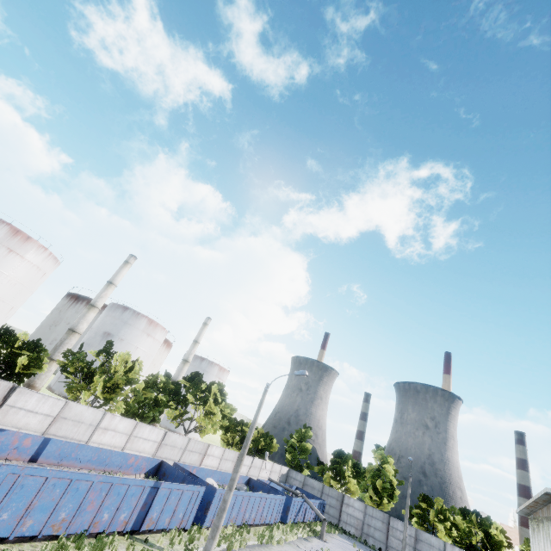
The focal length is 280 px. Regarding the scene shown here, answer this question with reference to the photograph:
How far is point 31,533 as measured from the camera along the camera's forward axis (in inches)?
394

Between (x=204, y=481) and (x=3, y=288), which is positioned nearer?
(x=204, y=481)

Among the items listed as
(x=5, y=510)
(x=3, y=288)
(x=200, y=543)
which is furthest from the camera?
(x=3, y=288)

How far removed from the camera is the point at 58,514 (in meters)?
10.7

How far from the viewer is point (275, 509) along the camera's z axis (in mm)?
24688

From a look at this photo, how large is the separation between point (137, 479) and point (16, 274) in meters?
38.3

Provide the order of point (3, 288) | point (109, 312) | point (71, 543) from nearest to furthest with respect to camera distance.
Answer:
1. point (71, 543)
2. point (3, 288)
3. point (109, 312)

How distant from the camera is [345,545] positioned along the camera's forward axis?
2880cm

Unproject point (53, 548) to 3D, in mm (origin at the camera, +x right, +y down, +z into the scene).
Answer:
(-8091, 9976, 10055)

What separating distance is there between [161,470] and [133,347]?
37150 millimetres

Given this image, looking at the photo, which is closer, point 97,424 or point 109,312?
point 97,424

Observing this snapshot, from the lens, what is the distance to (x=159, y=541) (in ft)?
44.7

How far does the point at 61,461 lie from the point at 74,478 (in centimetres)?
479

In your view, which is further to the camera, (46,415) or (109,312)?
(109,312)

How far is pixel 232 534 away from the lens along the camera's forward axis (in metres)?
17.6

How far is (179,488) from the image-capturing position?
15.5 metres

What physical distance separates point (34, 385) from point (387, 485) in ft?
168

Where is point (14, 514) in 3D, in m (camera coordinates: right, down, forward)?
(-9.09, 8.31, 9.59)

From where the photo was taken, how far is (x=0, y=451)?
1238cm

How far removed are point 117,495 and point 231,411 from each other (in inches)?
860

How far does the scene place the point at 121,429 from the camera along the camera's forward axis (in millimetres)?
19781

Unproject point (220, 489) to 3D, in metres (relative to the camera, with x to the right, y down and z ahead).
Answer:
(-3.66, 14.33, 18.45)

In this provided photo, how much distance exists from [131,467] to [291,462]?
35.1m
